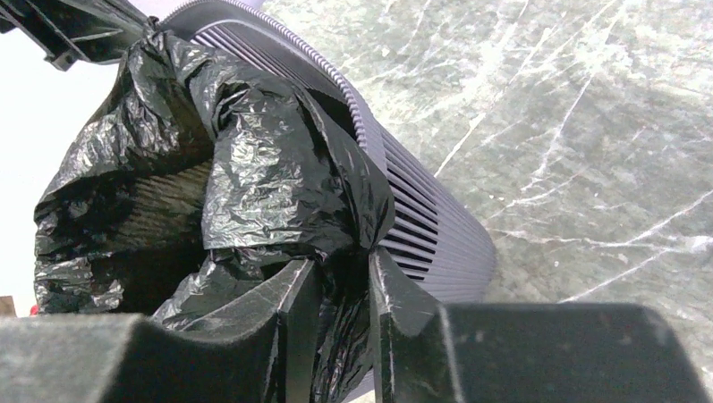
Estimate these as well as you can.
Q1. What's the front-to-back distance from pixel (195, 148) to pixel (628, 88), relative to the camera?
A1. Something like 102 millimetres.

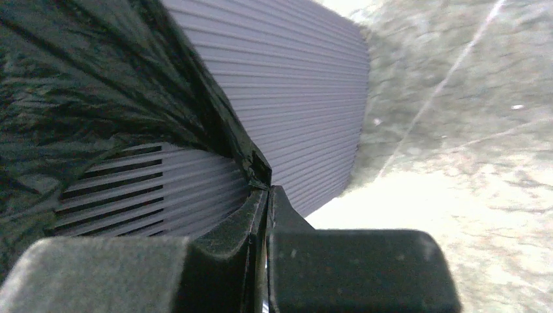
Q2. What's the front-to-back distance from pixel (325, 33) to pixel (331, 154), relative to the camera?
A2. Something like 36 millimetres.

